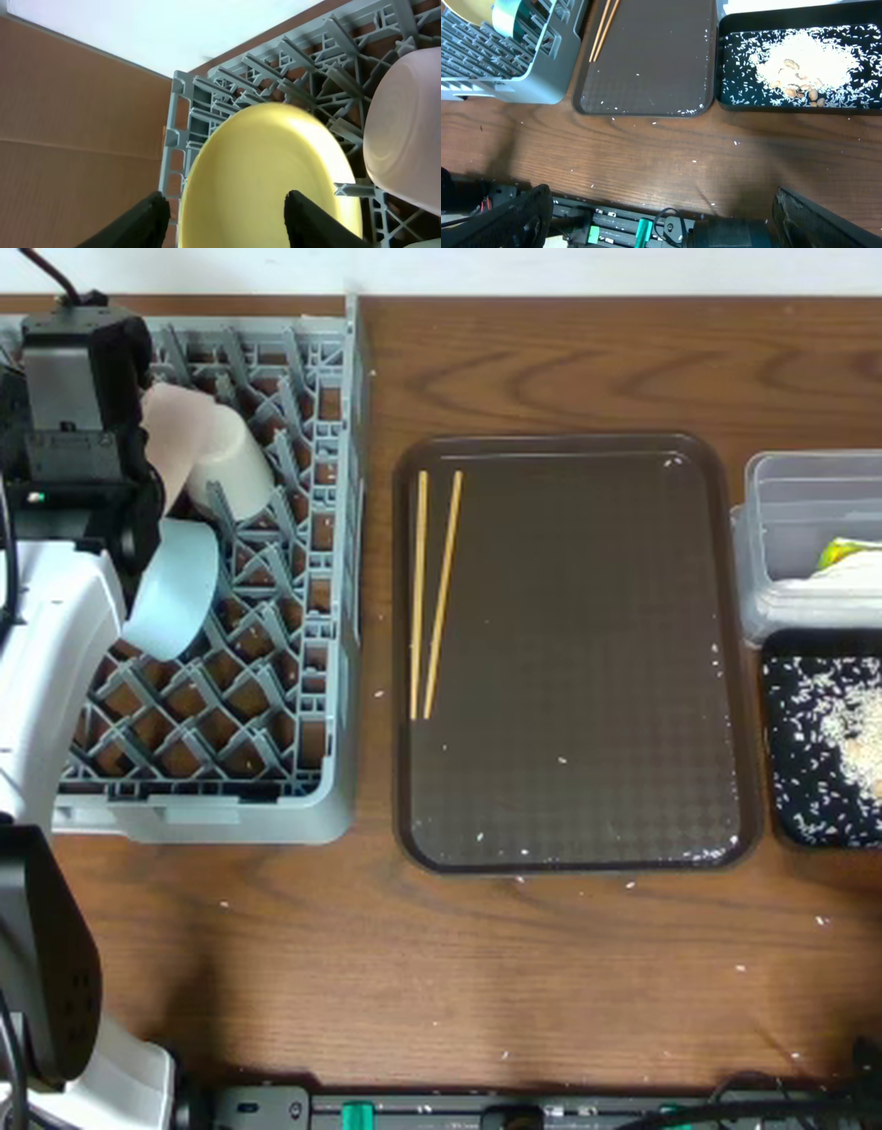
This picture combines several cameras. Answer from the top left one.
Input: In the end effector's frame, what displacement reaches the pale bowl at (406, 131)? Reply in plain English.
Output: About 4.4 in right, 0.4 in up and 1.9 in forward.
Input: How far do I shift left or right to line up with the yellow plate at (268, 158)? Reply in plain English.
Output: Looks like 1.6 in right.
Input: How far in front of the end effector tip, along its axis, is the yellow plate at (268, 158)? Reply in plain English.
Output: 3.7 in from the fingertips.
